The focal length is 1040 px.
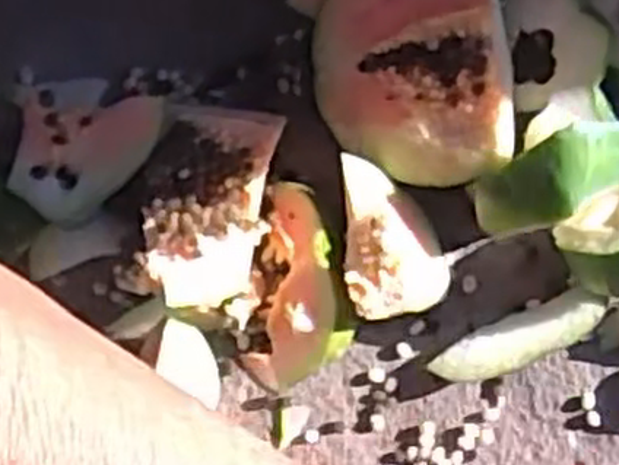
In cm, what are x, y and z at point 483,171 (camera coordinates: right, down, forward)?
(7.5, -2.6, 43.8)

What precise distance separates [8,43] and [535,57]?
0.248 m

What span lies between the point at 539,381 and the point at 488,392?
24mm

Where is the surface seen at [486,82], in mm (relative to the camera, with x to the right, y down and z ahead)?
(76, -64, 437)

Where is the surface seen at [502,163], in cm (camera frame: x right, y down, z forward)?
(8.2, -2.9, 43.3)

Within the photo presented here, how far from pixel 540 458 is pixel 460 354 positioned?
0.059m

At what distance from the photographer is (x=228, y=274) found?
447 mm

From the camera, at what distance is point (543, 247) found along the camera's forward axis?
466 millimetres

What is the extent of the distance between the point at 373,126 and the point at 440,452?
0.147 meters

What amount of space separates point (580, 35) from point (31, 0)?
0.260 metres

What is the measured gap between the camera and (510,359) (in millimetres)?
450

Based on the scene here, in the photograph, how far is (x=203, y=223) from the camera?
1.430 ft

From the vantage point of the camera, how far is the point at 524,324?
45.4 cm

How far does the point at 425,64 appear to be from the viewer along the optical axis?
1.454 ft

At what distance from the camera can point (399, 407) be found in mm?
463

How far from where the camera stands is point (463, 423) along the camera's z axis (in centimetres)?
45.9

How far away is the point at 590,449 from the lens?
45.0 cm

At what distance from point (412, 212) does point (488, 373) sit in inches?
3.10
